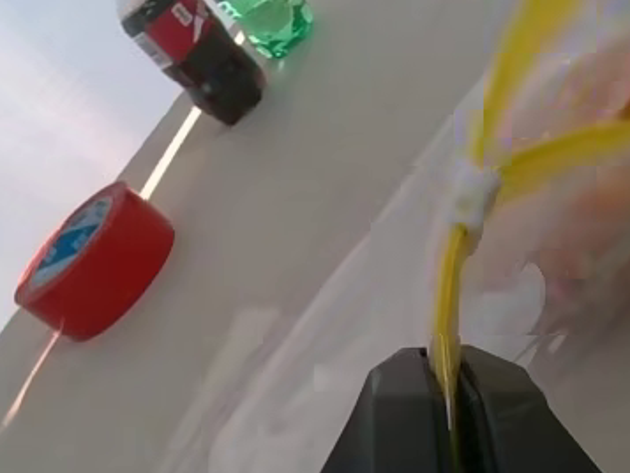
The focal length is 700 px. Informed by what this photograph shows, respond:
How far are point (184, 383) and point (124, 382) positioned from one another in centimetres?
6.6

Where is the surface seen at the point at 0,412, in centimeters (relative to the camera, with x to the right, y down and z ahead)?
(-21.6, 12.2, 48.6)

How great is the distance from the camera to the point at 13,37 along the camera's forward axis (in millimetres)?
806

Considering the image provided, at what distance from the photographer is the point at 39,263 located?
49.5 centimetres

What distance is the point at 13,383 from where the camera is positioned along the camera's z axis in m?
0.51

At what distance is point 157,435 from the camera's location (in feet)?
1.05

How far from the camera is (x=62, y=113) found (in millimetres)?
832

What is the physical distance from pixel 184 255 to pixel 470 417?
398mm

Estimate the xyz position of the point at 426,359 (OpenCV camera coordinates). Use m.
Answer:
(0.014, 0.016, 0.089)

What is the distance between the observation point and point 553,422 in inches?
2.81

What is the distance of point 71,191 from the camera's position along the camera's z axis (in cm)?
82.8

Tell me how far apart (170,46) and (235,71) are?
5.1 cm

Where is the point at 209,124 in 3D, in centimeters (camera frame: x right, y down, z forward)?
(-9.0, -9.5, 62.6)

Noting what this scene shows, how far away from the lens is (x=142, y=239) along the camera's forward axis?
46.7 centimetres

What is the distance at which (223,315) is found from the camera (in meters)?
0.36

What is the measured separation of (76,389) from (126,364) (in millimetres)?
48
